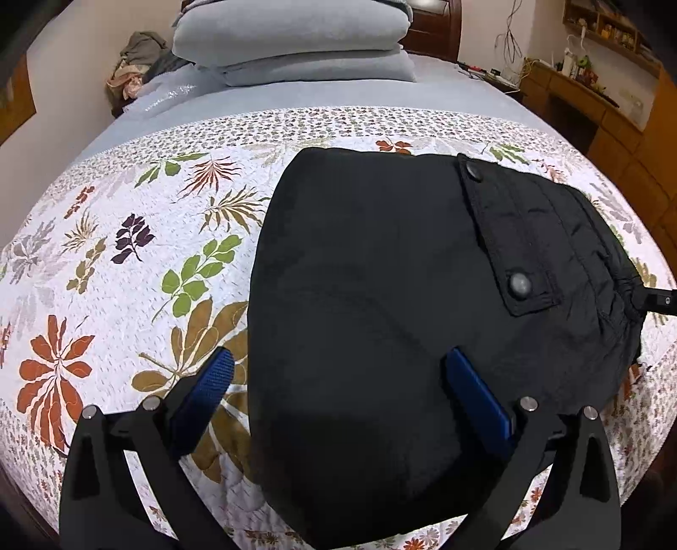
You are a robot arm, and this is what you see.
1. I'm trying to figure out if pixel column 504, row 141 or pixel column 228, row 201 is closer to the camera. Which?
A. pixel column 228, row 201
B. pixel column 504, row 141
A
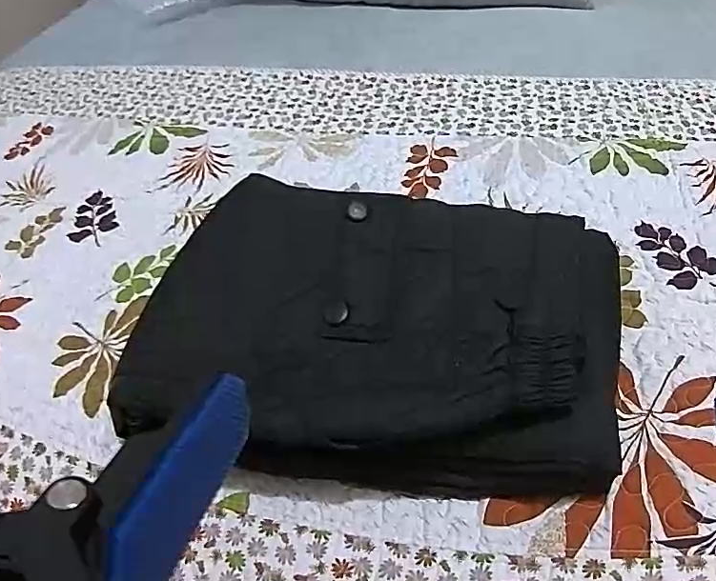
2. I'm trying to figure out if pixel column 13, row 174 or pixel column 612, row 192 is closer to the camera. Which?
A. pixel column 13, row 174
B. pixel column 612, row 192
B
